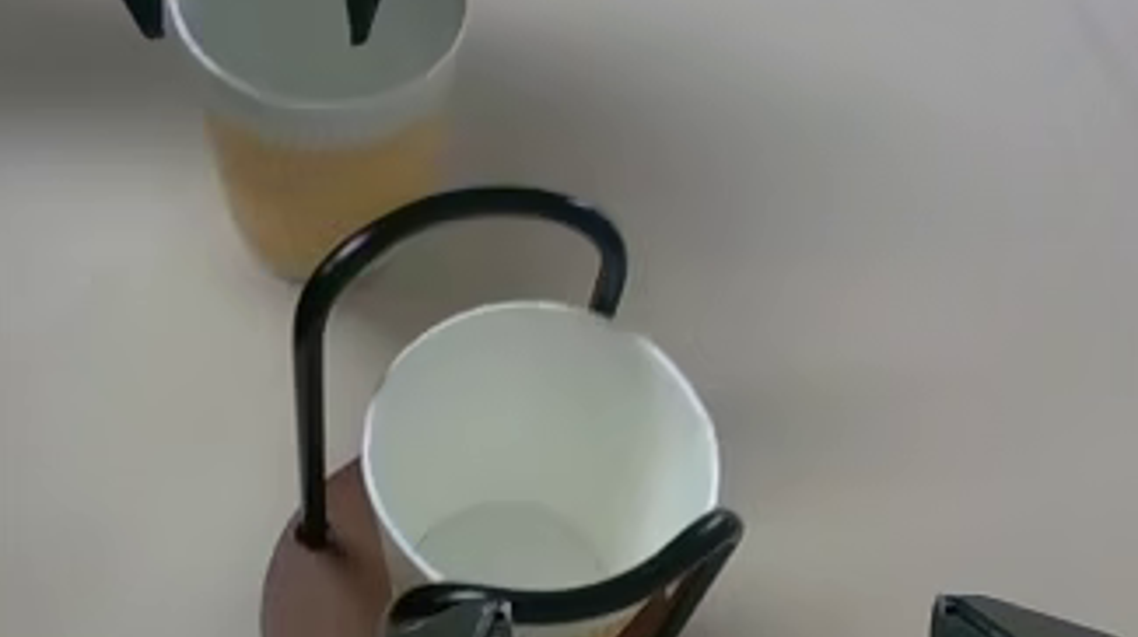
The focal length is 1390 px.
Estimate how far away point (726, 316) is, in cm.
42.2
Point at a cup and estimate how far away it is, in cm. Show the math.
Pixel: (327, 131)
Opposite edges: (204, 110), (464, 26)
Apparent span = √((464 - 204)² + (110 - 26)²) = 273 px
True span ≈ 7.0 cm
Distance from the camera = focal length × true span / apparent span = 1390 × 7.0 / 273 = 35.6 cm
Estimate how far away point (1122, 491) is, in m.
0.418
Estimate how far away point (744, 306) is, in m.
0.425
